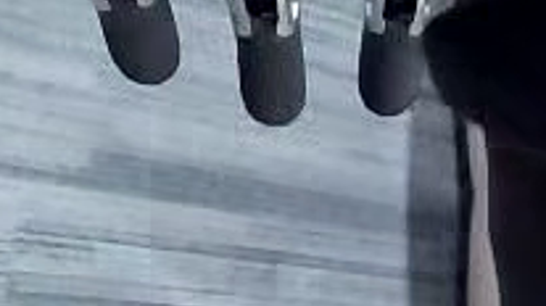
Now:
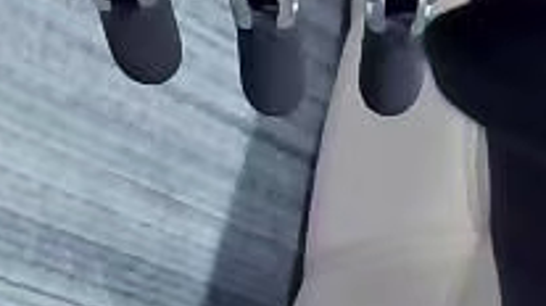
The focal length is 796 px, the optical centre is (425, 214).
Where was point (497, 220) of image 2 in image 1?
on the gripper
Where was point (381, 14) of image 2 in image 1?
on the gripper
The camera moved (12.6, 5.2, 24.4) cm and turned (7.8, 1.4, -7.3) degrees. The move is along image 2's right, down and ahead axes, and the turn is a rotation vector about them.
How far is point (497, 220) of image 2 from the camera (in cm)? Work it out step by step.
Match in image 1: it moves with the camera, so can't triangulate
Estimated depth ≈ 8.0 cm
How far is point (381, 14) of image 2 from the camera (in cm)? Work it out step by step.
Match in image 1: it moves with the camera, so can't triangulate
Estimated depth ≈ 15.9 cm
